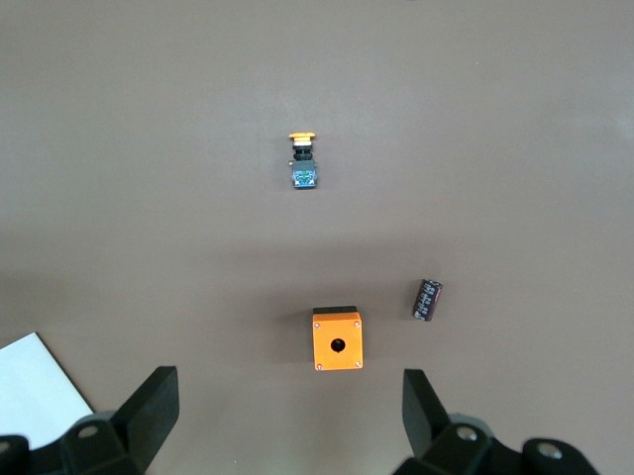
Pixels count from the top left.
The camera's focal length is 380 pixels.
Quick one: point 174,407 nearer the lens than point 439,296? yes
Quick one: point 262,431 nearer the lens than point 549,67? no
Point 342,288 — depth? 620 millimetres
Depth reading at point 303,287? 619 millimetres
What depth would a depth sensor at the camera report for point 278,354? 637 millimetres
Length of the straight line joining point 342,288 and point 174,407? 477 millimetres
